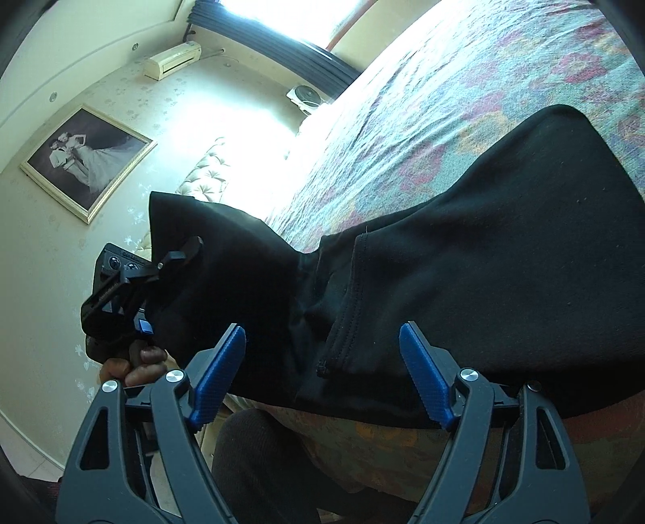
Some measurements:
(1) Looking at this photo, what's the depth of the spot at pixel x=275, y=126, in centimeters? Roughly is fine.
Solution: 185 cm
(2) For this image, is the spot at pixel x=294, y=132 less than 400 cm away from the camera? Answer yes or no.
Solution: yes
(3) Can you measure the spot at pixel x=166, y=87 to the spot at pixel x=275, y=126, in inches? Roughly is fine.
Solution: 57 in
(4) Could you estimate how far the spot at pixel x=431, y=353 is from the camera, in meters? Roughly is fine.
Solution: 0.09 m
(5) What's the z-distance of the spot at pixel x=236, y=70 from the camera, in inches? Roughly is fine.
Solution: 93 in
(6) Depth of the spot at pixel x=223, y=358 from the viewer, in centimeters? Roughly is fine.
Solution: 9 cm
